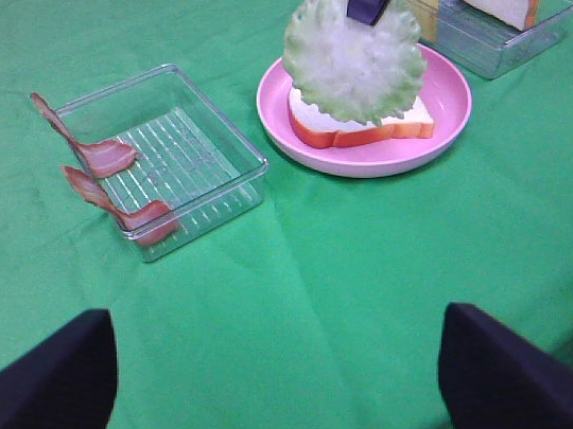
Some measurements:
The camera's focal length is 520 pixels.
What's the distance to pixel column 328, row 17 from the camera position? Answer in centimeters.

It's roughly 42.1 cm from the lens.

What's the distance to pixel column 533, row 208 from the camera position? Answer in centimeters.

It's roughly 46.1 cm from the lens.

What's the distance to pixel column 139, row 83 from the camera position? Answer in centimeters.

It's roughly 53.3 cm from the lens.

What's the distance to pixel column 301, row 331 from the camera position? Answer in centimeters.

It's roughly 39.5 cm from the lens.

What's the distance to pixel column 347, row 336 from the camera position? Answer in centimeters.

It's roughly 39.1 cm from the lens.

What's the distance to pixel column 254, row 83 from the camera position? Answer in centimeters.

It's roughly 59.4 cm from the lens.

